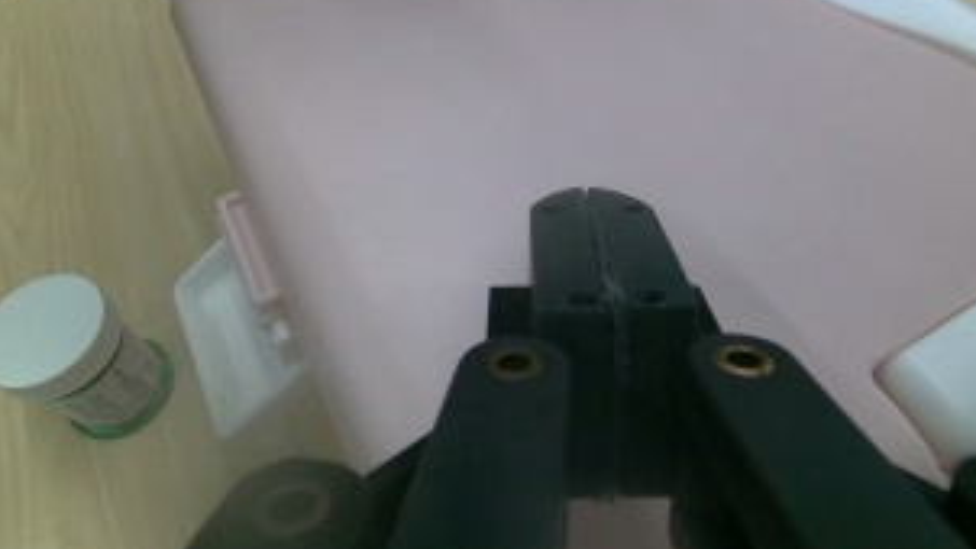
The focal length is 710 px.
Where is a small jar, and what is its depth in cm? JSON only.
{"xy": [63, 356], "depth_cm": 21.9}
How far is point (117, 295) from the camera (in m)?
0.293
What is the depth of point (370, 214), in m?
0.112
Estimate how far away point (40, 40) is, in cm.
39.1
